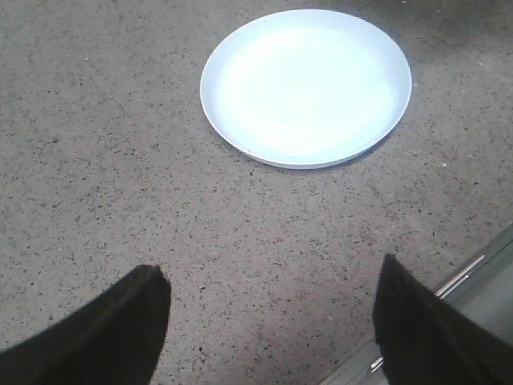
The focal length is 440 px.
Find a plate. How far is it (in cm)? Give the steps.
Location: (305, 86)
Opposite edges: (200, 99), (410, 78)
Size in pixels = √((410 - 200)² + (99 - 78)²) = 211 px
True size ≈ 18.2 cm
Distance = focal length · true size / size in pixels = 440 · 18.2 / 211 = 38.0 cm
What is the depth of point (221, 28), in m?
0.461
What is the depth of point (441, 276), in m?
0.311
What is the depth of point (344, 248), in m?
0.326
